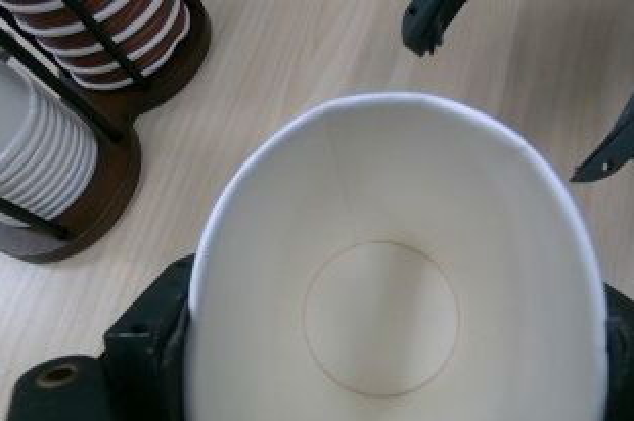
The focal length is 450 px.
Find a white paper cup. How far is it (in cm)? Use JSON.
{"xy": [399, 307], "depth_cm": 11.5}
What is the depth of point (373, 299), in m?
0.117
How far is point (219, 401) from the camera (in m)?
0.078
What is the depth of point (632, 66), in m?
0.221
